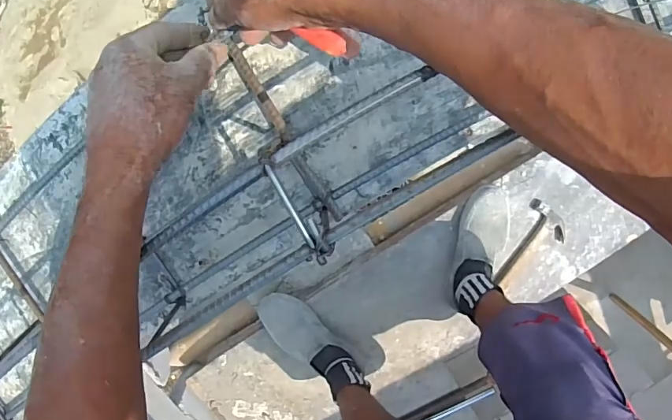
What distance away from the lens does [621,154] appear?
0.170 meters

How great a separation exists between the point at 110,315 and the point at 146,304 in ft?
0.769

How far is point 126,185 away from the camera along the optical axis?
0.829 feet

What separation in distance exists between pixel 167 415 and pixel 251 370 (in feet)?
0.733

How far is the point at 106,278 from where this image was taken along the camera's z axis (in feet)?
0.767

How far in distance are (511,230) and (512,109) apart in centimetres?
79.7

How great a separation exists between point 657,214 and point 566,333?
18.49 inches

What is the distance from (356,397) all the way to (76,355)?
0.726 meters

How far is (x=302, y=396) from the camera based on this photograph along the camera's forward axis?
41.51 inches

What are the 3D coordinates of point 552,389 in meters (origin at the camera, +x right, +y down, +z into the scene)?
(0.250, 0.206, 0.496)

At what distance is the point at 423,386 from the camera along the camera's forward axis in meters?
1.113

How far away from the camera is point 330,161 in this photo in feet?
1.366

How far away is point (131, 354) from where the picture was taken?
0.793 ft

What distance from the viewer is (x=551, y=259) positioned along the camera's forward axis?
0.980m

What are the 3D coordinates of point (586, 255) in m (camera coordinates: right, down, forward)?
(0.552, 0.089, 0.970)

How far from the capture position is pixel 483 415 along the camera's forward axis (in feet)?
3.749

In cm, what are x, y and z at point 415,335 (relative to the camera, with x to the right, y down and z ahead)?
(17.4, 27.6, 103.3)
